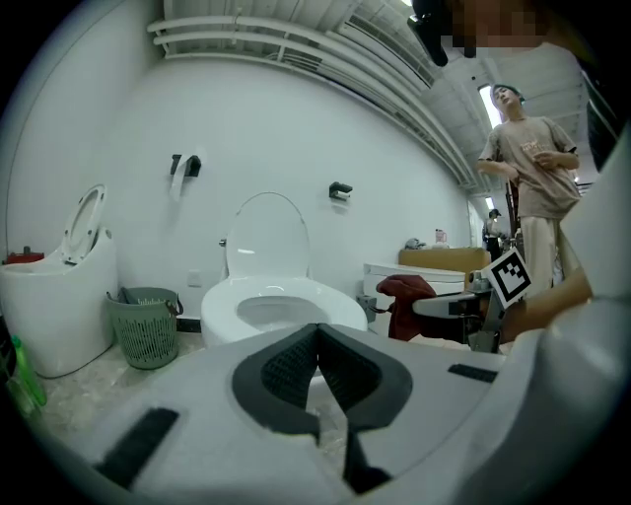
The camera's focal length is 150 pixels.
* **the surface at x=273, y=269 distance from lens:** 60.0 cm.
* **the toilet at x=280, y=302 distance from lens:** 48.9 cm.
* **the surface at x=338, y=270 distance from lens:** 118.9 cm.
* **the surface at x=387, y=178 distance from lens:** 147.3 cm.
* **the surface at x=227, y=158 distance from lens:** 83.9 cm.
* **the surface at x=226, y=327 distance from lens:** 16.7 cm.
